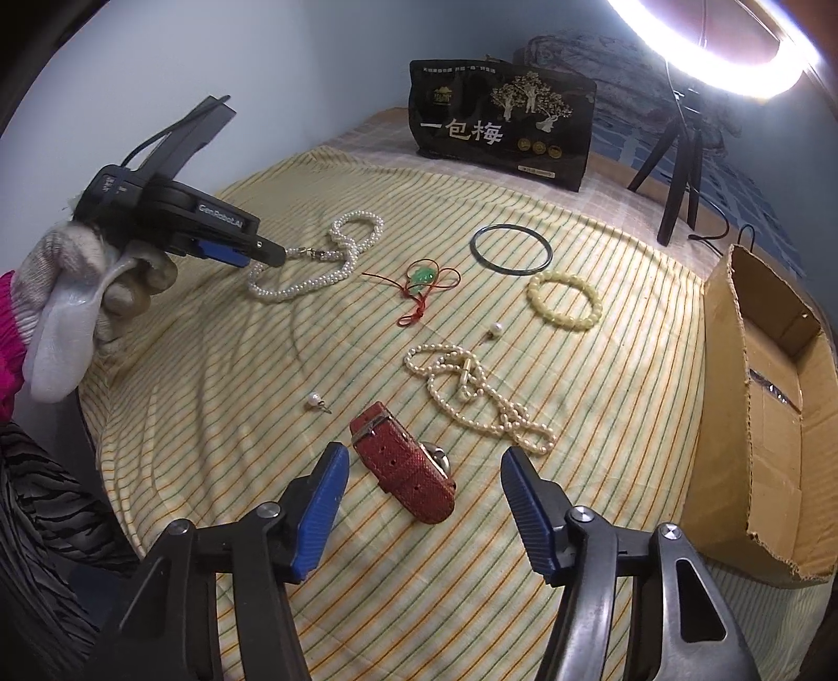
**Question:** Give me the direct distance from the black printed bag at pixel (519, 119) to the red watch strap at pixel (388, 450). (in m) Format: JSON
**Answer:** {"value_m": 0.389}

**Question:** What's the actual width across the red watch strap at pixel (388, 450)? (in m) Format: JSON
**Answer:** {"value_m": 0.023}

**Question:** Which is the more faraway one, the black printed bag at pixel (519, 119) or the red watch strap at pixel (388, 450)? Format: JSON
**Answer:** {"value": "black printed bag"}

